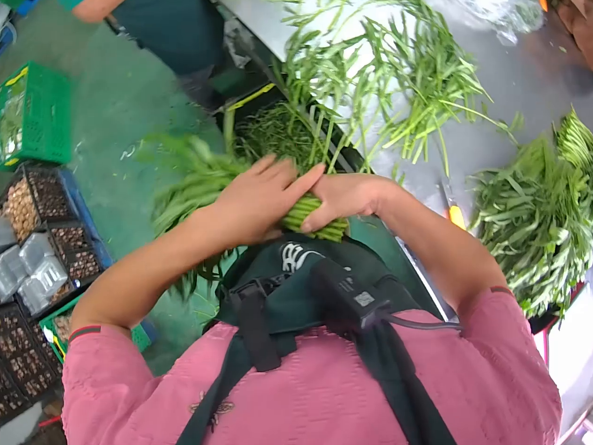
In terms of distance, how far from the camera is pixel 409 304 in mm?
349

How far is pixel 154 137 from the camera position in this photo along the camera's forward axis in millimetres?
1375

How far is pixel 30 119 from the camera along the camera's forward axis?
1019 mm

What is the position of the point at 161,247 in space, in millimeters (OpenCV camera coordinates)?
(-160, 32, 316)

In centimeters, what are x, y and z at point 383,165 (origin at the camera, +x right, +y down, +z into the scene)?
(17.8, -11.2, 55.8)

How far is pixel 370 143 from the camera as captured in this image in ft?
1.827

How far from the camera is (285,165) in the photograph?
45.7 centimetres

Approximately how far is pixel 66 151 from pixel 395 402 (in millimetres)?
2034

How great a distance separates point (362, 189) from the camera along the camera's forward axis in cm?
38.6

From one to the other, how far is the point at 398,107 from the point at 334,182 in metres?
0.299

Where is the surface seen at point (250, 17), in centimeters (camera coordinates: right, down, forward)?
(-10.7, -54.2, 61.3)

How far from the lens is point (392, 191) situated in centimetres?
38.4

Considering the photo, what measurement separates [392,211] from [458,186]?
27.1 cm

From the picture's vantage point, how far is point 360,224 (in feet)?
4.462

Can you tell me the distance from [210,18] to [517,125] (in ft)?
3.073

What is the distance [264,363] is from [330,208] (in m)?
0.238

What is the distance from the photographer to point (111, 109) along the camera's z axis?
1.366 meters

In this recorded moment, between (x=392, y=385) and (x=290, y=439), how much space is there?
0.081 meters
